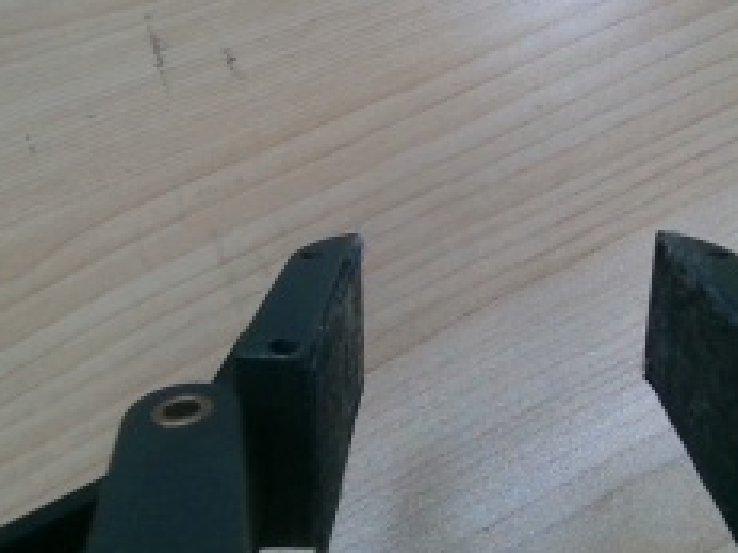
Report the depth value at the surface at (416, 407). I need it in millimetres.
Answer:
149
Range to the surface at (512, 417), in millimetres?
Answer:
144
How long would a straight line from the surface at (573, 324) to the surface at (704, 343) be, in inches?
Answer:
3
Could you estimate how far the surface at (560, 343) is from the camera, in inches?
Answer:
6
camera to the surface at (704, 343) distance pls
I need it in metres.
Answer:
0.08
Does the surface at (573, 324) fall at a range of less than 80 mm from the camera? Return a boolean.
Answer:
False
